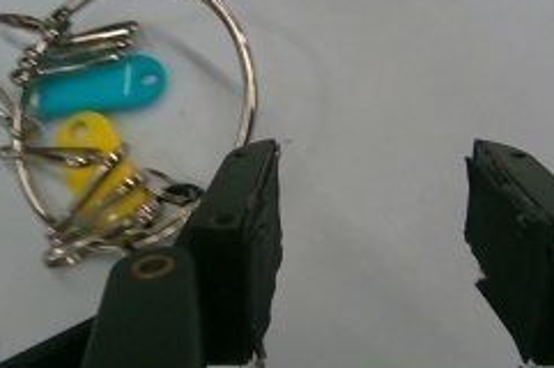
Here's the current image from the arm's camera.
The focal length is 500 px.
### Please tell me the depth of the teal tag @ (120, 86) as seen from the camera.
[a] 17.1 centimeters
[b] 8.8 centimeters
a

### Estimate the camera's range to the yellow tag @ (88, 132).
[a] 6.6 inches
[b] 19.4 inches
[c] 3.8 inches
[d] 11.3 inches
a

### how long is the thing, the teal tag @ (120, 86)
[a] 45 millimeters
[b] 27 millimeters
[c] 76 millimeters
a

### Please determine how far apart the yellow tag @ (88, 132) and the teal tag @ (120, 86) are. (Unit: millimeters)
19 millimeters

